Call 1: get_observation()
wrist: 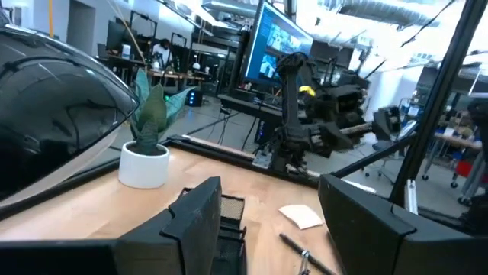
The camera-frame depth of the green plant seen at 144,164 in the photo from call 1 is 50cm.
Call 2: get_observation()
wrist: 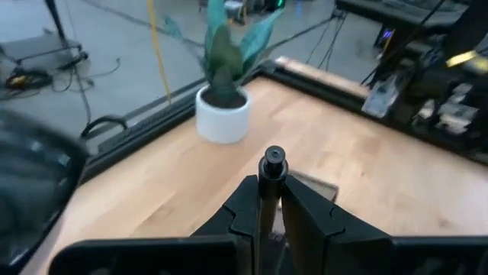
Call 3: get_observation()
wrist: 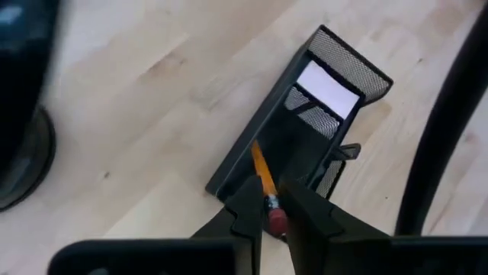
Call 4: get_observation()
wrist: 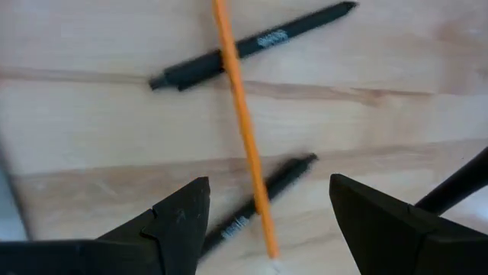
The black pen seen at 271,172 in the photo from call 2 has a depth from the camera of 9cm.
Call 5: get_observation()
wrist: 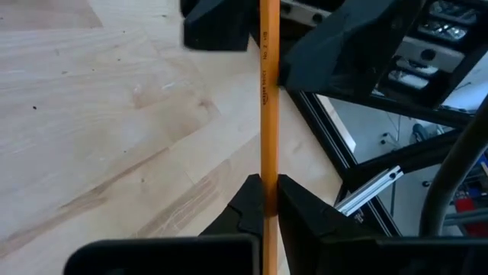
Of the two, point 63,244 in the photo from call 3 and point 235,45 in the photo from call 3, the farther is point 235,45 in the photo from call 3.
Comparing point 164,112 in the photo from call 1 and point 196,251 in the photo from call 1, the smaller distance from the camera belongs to point 196,251 in the photo from call 1.
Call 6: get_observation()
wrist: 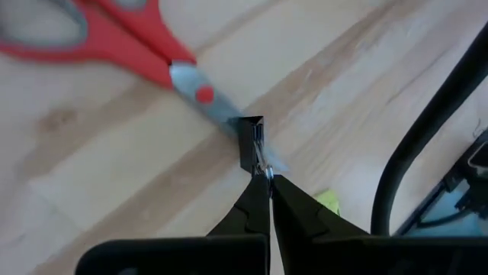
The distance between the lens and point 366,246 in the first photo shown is 7cm.
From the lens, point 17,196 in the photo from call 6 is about 11cm away.
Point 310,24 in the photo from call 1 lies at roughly 466cm from the camera.
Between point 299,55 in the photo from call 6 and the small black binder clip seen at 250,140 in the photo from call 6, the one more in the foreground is the small black binder clip seen at 250,140 in the photo from call 6.
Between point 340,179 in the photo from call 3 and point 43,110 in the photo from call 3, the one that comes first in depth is point 43,110 in the photo from call 3.
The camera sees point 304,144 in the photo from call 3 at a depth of 28cm.
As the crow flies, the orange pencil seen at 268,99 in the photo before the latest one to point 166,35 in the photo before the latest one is 27cm.
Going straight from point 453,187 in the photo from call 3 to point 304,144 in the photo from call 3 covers 23cm.
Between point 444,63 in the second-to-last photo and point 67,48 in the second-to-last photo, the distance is 28cm.
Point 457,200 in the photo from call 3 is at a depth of 33cm.
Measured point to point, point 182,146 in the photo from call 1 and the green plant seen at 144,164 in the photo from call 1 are 31cm apart.
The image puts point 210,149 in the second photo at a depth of 44cm.
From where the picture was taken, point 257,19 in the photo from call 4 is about 14cm away.
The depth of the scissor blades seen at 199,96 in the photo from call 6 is 14cm.
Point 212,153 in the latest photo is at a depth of 15cm.
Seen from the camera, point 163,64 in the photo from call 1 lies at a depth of 488cm.
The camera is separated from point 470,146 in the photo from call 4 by 27cm.
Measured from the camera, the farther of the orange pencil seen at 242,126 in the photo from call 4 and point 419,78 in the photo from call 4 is point 419,78 in the photo from call 4.
